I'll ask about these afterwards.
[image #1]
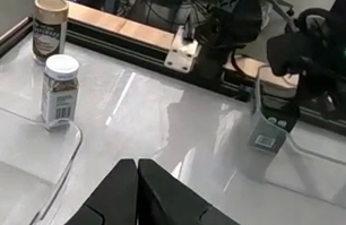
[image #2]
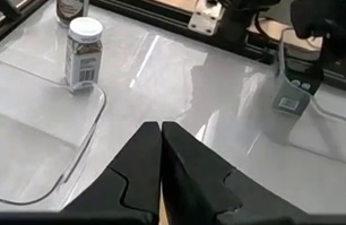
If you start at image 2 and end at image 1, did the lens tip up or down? up
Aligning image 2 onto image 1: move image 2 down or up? down
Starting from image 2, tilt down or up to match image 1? up
